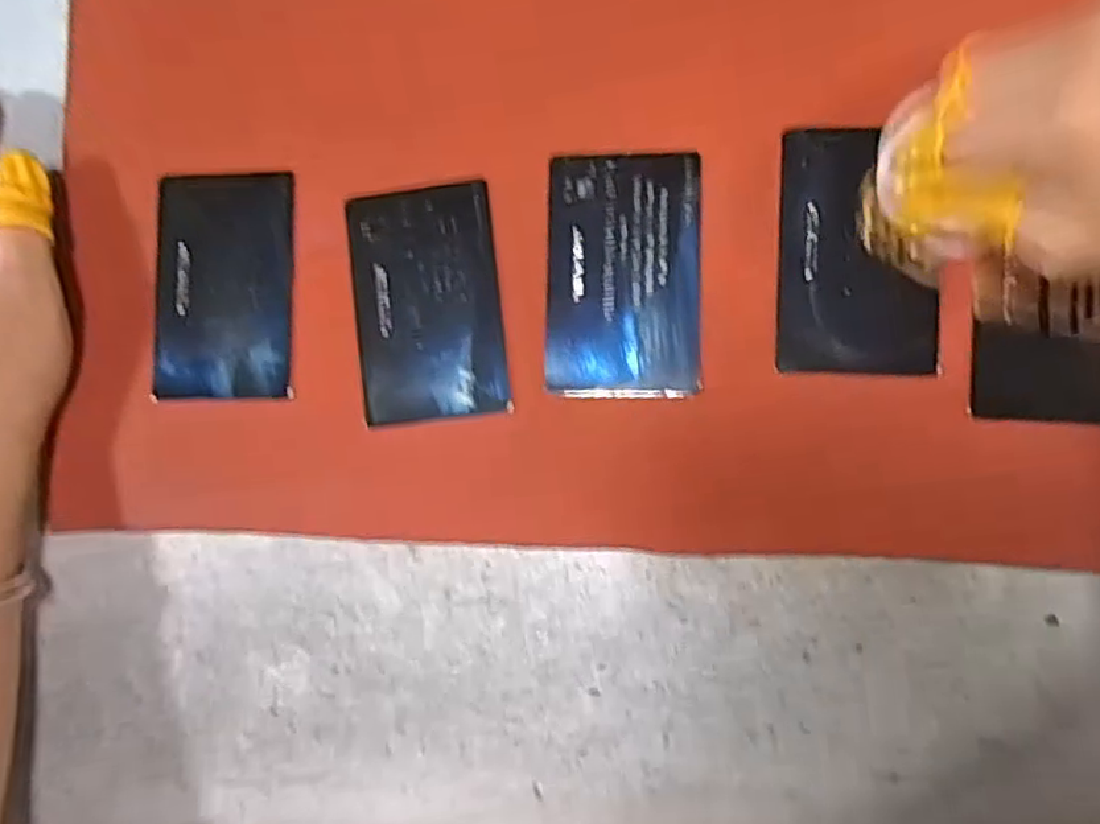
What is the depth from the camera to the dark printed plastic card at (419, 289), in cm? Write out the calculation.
Edges: (415, 188), (441, 420)
Actual size across the view: about 8.2 cm
Apparent size = sqrt((441 - 415)^2 + (420 - 188)^2) = 233 px
Focal length: about 860 px
Distance from the camera = focal length * actual size / apparent size = 860 * 8.2 / 233 = 30.3 cm
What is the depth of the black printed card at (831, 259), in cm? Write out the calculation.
Edges: (857, 128), (857, 375)
Actual size across the view: about 8.3 cm
Apparent size = 375 - 128 = 247 px
Distance from the camera = focal length * actual size / apparent size = 860 * 8.3 / 247 = 28.9 cm
